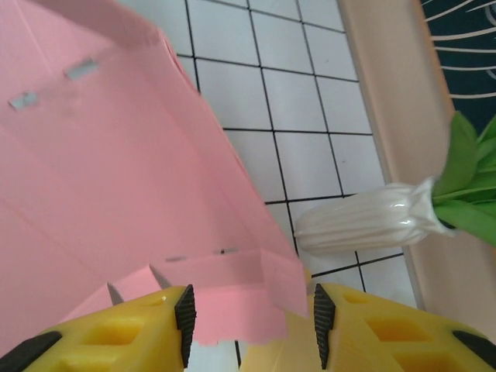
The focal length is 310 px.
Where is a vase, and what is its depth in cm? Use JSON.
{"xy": [390, 216], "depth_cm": 26.8}
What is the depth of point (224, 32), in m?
0.43
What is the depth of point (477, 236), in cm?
20.5
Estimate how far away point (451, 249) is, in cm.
44.8
